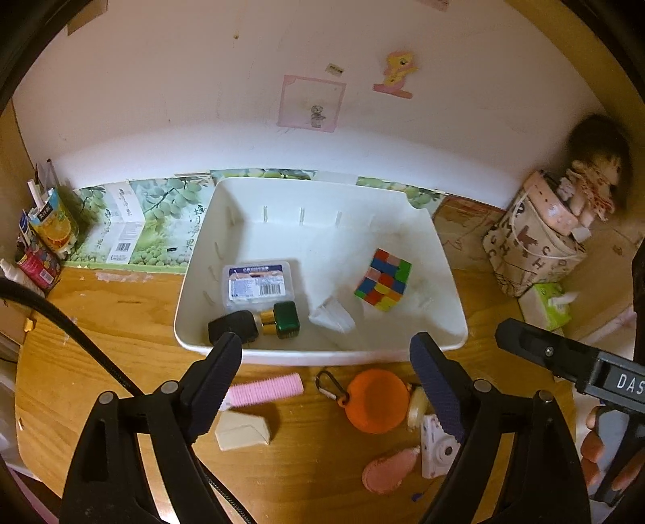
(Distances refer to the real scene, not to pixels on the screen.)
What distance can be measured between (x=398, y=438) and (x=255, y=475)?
0.571ft

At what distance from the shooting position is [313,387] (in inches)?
10.48

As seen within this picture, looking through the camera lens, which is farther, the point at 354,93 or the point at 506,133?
the point at 506,133

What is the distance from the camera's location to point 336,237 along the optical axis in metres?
0.392

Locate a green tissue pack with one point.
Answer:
(548, 304)

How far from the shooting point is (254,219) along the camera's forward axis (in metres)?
0.380

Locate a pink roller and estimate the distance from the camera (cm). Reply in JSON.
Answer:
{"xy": [266, 389], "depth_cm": 23.7}

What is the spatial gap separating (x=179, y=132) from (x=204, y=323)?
0.245 m

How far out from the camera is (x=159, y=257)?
0.325 m

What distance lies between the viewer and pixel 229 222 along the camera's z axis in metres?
0.364

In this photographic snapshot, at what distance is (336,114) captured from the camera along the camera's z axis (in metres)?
0.253

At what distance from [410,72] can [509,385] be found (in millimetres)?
472

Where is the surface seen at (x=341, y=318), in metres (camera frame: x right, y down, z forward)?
(0.021, 0.058, 0.287)

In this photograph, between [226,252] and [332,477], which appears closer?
[332,477]

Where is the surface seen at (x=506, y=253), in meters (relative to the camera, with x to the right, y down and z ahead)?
(0.348, -0.030, 0.377)

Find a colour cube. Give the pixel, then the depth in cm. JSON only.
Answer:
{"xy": [383, 280], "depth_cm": 29.7}

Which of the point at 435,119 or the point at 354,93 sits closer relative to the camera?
the point at 354,93

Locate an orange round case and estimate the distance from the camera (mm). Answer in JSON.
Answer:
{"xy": [375, 401], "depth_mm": 224}

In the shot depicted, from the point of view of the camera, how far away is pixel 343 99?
0.236m

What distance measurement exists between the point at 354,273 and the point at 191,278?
0.224m

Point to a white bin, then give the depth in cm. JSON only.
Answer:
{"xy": [323, 357], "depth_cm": 21.4}

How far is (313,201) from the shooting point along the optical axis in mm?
361

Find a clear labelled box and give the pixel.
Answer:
(258,282)
